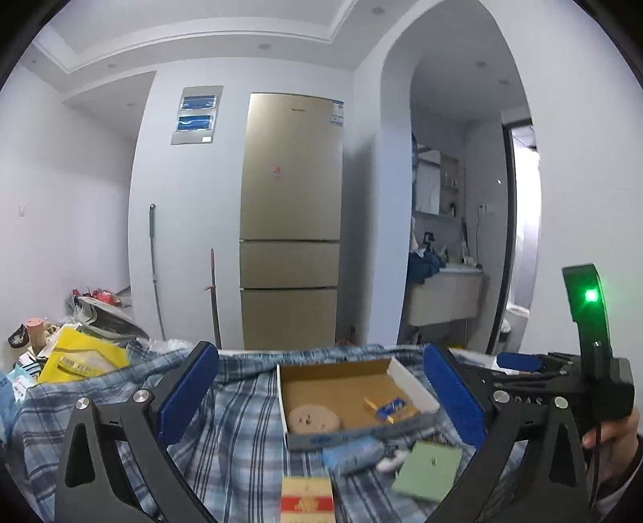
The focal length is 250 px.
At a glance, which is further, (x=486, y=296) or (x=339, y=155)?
(x=486, y=296)

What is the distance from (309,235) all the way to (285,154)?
1.457 feet

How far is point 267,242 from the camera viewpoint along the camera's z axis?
1219 millimetres

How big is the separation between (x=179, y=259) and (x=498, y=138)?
112.29 inches

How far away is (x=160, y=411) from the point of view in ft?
0.189

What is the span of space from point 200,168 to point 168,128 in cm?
46.7

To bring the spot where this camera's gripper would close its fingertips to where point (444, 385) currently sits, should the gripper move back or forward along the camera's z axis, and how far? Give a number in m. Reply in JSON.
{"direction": "back", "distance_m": 0.047}

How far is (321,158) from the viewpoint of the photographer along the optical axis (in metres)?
1.210

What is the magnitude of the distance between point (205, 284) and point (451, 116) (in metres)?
2.732

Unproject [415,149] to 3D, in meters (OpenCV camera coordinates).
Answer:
(0.655, -0.849, 1.486)

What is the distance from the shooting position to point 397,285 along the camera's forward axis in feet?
5.049

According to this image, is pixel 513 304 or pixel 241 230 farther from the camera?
pixel 513 304

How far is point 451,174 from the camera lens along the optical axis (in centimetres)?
198.4

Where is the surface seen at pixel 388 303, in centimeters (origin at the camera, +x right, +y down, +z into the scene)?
(42.9, 20.2, 154.6)

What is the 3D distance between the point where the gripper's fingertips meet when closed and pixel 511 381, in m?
0.145

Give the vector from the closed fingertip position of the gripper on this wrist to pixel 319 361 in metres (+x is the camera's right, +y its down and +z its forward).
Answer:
(-0.004, 0.165, 0.397)

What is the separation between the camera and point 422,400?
0.364 m

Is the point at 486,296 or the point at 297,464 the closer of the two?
the point at 297,464

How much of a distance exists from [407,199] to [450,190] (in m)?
0.923

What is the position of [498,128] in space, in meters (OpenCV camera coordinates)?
(1.620, -1.309, 1.526)

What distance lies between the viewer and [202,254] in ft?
5.250

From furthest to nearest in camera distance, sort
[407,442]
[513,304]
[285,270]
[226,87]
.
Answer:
[513,304] → [226,87] → [285,270] → [407,442]

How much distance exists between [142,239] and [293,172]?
1.233m

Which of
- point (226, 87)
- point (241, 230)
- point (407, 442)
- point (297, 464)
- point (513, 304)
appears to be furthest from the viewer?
point (513, 304)

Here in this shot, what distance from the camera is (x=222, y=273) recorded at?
1656 mm

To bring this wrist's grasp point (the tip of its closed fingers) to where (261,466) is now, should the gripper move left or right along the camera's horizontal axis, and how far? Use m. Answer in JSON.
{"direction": "left", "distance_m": 0.078}

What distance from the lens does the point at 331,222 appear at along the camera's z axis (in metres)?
1.288
